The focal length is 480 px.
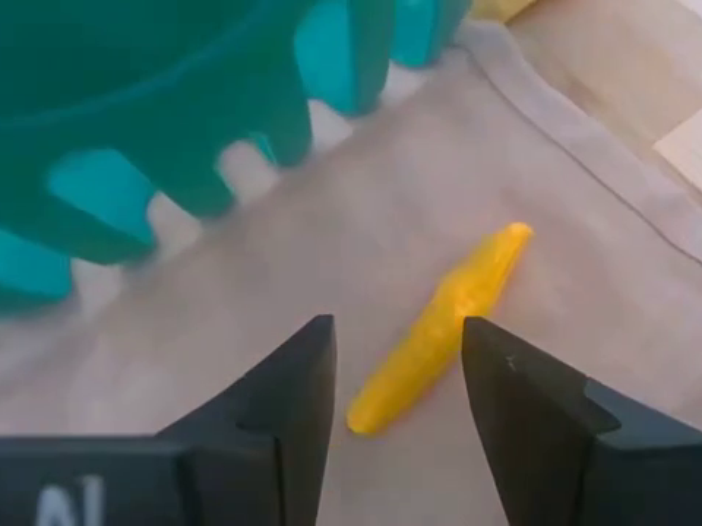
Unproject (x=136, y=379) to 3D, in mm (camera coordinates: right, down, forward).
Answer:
(-60, 32, 134)

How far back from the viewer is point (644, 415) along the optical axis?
0.06m

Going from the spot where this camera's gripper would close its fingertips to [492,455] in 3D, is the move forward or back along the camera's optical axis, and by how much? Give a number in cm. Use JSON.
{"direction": "back", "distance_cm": 1.8}

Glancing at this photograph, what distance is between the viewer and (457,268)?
5.05 inches

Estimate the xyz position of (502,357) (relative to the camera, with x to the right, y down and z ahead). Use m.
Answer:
(0.027, 0.017, 0.084)

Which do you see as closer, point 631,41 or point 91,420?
point 91,420

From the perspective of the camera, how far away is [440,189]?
0.14 meters

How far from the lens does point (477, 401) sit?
0.10 metres

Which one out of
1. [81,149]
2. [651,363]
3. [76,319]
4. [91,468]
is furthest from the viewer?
[76,319]

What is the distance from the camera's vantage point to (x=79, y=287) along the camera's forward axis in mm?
145

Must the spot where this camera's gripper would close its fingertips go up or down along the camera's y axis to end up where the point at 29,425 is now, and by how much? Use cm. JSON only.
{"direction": "down", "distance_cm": 2.7}

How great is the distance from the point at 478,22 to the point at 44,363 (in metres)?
0.17

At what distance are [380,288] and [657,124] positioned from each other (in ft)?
0.33

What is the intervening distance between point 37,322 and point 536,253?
0.15 m

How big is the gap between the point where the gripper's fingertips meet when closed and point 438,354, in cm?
1.4

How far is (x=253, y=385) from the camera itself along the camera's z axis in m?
0.07

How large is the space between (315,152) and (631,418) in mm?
118

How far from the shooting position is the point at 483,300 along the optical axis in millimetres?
122

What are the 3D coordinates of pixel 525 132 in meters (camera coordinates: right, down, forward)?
(0.055, -0.041, 0.148)

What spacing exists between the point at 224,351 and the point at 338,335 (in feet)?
0.11

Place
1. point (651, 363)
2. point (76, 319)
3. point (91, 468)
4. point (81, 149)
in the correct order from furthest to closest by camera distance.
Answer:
point (76, 319) → point (651, 363) → point (81, 149) → point (91, 468)

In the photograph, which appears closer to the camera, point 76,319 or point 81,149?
point 81,149

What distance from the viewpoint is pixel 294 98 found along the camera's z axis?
0.359ft

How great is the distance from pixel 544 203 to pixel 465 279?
3.8 centimetres

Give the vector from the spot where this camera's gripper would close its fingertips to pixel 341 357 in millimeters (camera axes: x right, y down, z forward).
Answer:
(-16, 7, 21)

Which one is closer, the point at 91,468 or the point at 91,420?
the point at 91,468

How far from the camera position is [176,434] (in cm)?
5.8
